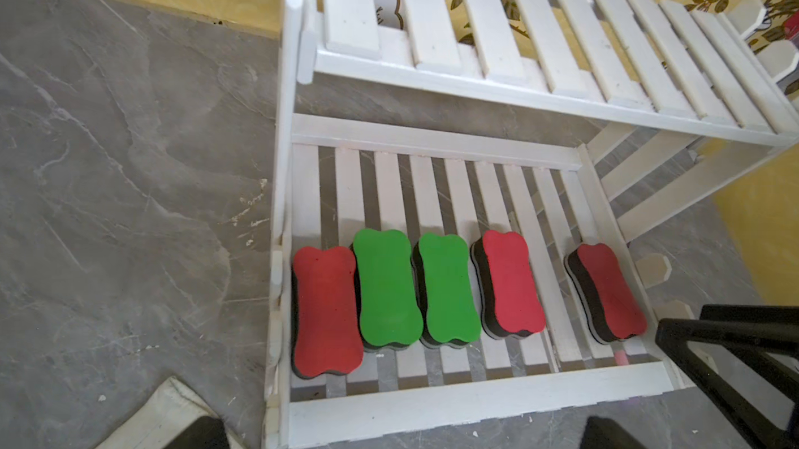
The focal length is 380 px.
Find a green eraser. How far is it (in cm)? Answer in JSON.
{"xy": [390, 320], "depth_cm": 22.3}
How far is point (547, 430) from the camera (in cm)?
38.4
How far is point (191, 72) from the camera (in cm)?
44.7
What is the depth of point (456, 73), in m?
0.145
